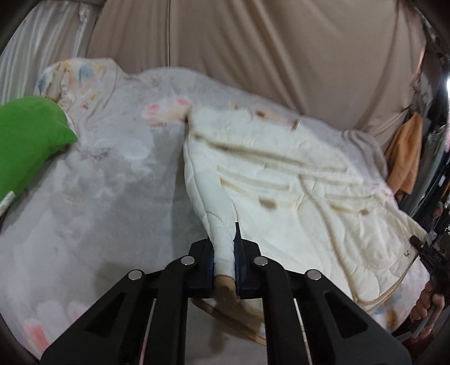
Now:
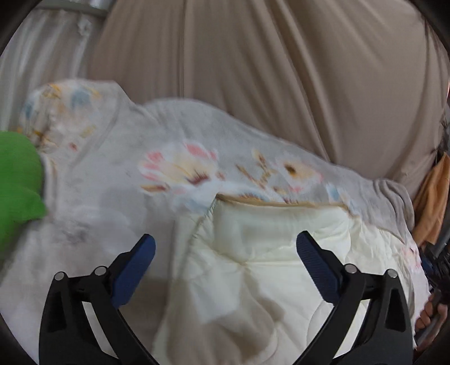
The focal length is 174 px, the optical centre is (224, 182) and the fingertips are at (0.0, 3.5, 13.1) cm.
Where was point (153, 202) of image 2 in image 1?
[157, 132]
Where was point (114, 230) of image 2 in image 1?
[130, 148]
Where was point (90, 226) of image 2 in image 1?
[110, 148]
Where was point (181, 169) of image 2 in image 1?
[174, 114]
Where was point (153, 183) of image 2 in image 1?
[155, 121]
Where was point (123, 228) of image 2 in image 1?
[137, 146]
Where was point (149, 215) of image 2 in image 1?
[155, 138]
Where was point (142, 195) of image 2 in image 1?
[148, 129]
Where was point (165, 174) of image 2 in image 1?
[163, 117]
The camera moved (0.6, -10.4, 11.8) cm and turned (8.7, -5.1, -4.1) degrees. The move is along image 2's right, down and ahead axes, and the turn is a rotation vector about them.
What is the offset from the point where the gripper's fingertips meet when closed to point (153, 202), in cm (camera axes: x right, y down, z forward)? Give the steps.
Match in image 1: (157, 132)
Lens distortion: too large to triangulate
Estimated depth ≈ 28.3 cm
Right of the camera ≈ -12.5 cm
Down from the camera ≈ 3.5 cm
Offset = (right, down, depth) - fingertips = (-12.5, 3.5, 28.3) - (0.0, 3.5, 13.1) = (-12.5, 0.0, 15.2) cm
Would the fingertips close on that exact spot? no
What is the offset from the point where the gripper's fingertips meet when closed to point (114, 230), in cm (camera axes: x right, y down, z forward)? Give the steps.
Match in image 1: (130, 148)
Lens distortion: too large to triangulate
Estimated depth ≈ 21.3 cm
Right of the camera ≈ -16.5 cm
Down from the camera ≈ 7.1 cm
Offset = (right, down, depth) - fingertips = (-16.5, 7.1, 21.3) - (0.0, 3.5, 13.1) = (-16.5, 3.6, 8.2) cm
Would the fingertips close on that exact spot? no
